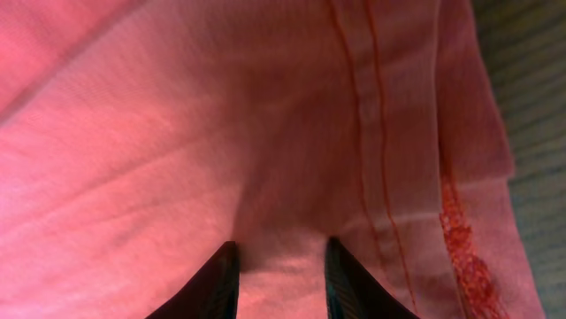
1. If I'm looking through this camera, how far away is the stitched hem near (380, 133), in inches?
About 3.0 in
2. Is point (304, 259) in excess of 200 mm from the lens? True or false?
False
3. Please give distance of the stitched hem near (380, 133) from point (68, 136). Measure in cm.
About 10.7 cm
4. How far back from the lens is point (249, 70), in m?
About 0.080 m
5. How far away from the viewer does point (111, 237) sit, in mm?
About 117 mm
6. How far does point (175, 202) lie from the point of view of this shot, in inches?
About 4.0 in
